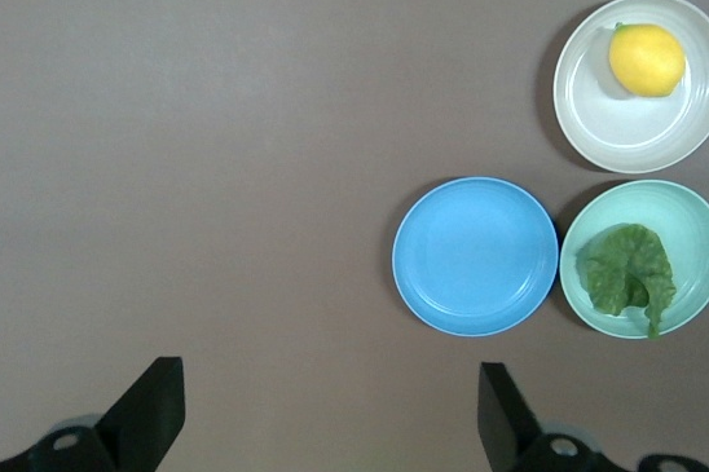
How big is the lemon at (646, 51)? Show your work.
Real size ~ 7.5 cm
Endpoints: (646, 23), (646, 96)
Apparent size = 96 - 23 = 73 px
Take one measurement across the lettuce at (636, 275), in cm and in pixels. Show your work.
Real size ~ 12.4 cm
Endpoints: (581, 249), (674, 294)
Apparent size = sqrt((674 - 581)**2 + (294 - 249)**2) = 103 px
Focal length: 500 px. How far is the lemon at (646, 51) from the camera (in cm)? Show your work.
Distance = focal length * real size / apparent size = 500 * 7.5 / 73 = 51.4 cm
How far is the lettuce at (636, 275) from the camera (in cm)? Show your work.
Distance = focal length * real size / apparent size = 500 * 12.4 / 103 = 60.2 cm
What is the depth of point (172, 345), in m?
0.648
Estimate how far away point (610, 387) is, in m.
0.647
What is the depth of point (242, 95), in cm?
59.0
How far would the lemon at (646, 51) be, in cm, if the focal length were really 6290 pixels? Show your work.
Distance = focal length * real size / apparent size = 6290 * 7.5 / 73 = 646.2 cm
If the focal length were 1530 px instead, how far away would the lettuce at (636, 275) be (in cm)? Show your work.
Distance = focal length * real size / apparent size = 1530 * 12.4 / 103 = 184.2 cm
